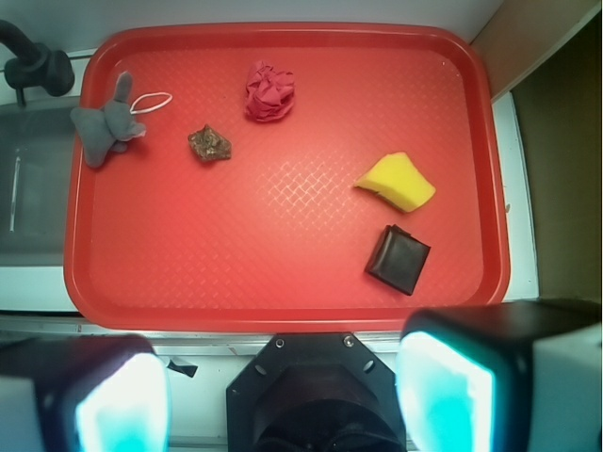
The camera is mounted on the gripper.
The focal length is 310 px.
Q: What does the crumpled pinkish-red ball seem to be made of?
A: Crumpled paper
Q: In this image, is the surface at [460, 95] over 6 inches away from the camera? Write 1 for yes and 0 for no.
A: 1
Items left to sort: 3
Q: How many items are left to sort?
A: There are 3 items left to sort.
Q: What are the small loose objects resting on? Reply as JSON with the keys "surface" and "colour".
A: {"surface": "tray", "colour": "red"}
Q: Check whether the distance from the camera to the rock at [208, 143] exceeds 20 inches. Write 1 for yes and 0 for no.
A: 0
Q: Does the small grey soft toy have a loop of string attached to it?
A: Yes, a white loop.
